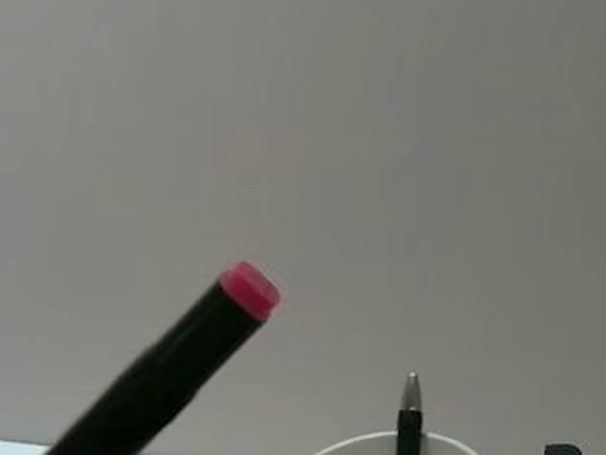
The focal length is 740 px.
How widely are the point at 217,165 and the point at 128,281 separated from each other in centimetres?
12.3

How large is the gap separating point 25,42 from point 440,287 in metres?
0.308

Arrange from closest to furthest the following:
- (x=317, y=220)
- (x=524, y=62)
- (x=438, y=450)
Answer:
(x=438, y=450)
(x=524, y=62)
(x=317, y=220)

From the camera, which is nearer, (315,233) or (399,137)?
(399,137)

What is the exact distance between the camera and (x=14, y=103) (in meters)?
0.517

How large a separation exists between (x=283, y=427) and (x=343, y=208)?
0.560ft

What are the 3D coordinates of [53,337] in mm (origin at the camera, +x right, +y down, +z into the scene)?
(-190, 85, 580)

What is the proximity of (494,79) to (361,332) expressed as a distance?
17.3 cm

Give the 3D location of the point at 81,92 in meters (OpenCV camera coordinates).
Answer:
(-0.140, -0.085, 0.488)

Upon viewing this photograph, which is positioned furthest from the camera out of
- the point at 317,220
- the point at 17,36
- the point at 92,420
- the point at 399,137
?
the point at 17,36

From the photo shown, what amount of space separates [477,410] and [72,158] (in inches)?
12.25

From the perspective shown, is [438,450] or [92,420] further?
[438,450]

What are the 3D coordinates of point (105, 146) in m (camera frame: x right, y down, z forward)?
(-0.126, -0.052, 0.493)

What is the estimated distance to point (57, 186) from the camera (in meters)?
0.525

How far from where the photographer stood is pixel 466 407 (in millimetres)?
429

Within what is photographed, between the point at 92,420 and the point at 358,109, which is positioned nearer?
the point at 92,420

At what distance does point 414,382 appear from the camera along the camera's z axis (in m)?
0.327

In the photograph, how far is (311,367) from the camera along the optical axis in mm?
475

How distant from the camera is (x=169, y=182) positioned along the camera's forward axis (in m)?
0.478

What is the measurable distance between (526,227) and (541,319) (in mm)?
53

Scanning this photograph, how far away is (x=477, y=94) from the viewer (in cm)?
36.5

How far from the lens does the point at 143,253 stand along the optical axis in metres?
0.509

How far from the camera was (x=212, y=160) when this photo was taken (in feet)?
1.500
